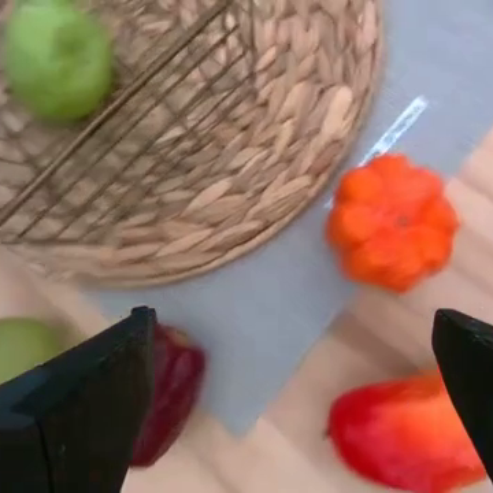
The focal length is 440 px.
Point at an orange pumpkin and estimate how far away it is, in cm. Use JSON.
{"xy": [390, 222], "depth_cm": 24.3}
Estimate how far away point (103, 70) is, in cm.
29.3
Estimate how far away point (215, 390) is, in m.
0.304
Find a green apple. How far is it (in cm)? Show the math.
Location: (56, 59)
Opposite edges: (2, 62), (112, 62)
Size in the image = 112 - 2 = 110 px
Real size ≈ 7.6 cm
Distance = focal length · real size / size in the image = 440 · 7.6 / 110 = 30.4 cm
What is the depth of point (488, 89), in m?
0.303
